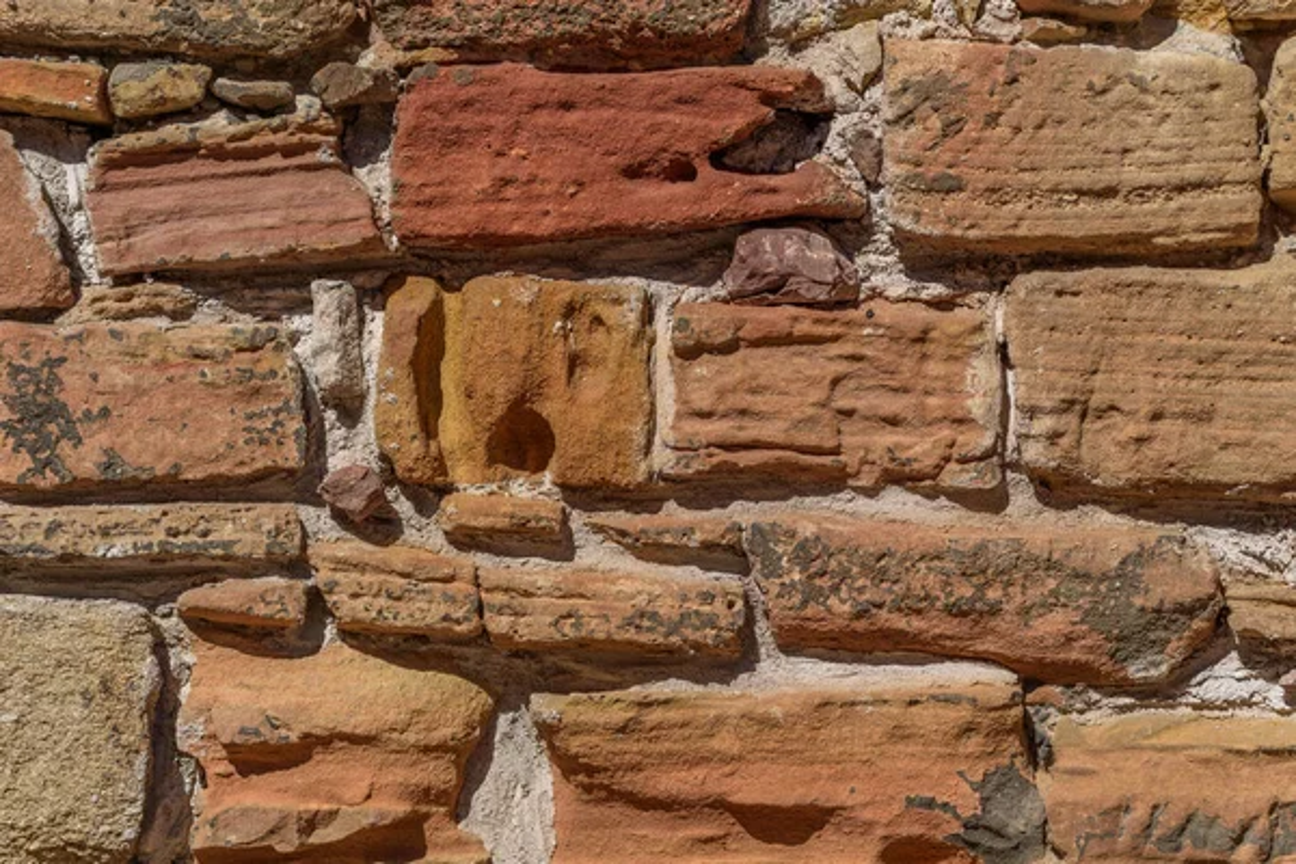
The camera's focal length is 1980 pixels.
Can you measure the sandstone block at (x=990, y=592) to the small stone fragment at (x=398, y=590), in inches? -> 20.6
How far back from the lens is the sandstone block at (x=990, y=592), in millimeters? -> 1718
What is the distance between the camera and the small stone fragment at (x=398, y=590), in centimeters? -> 178.0
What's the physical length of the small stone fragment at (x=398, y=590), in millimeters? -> 157
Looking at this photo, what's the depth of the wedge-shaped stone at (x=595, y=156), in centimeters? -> 173.5
